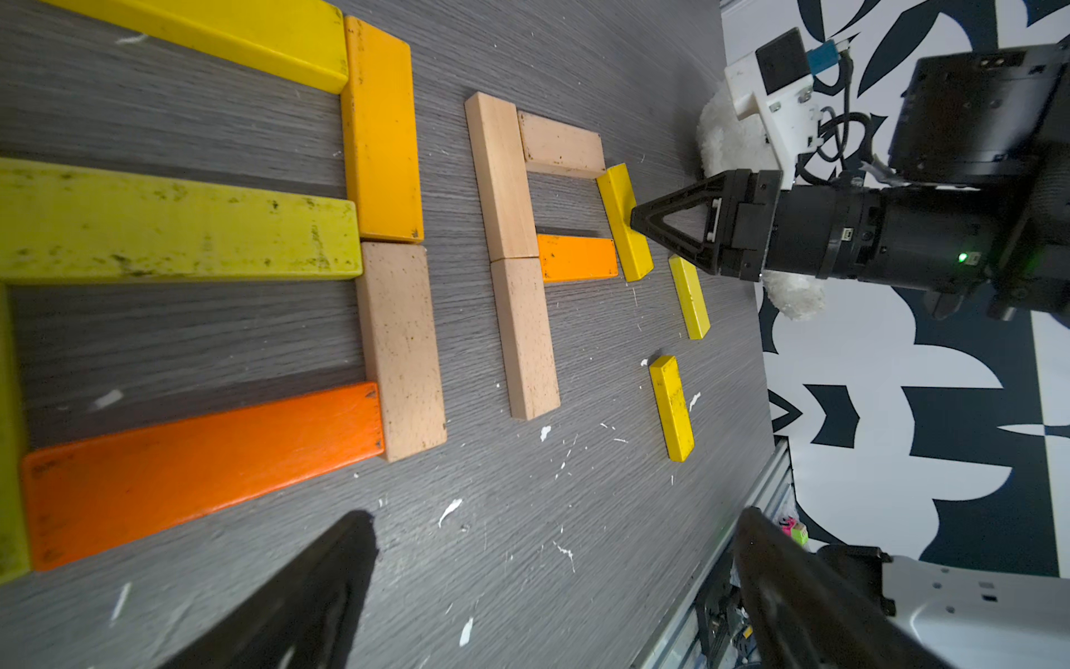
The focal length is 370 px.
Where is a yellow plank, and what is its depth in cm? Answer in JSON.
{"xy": [187, 219], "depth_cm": 11.9}
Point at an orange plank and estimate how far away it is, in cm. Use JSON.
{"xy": [109, 489], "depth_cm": 10.4}
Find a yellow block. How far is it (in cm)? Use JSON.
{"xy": [614, 184], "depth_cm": 30.3}
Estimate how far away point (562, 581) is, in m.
0.248
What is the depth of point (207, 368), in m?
0.131
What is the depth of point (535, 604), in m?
0.229
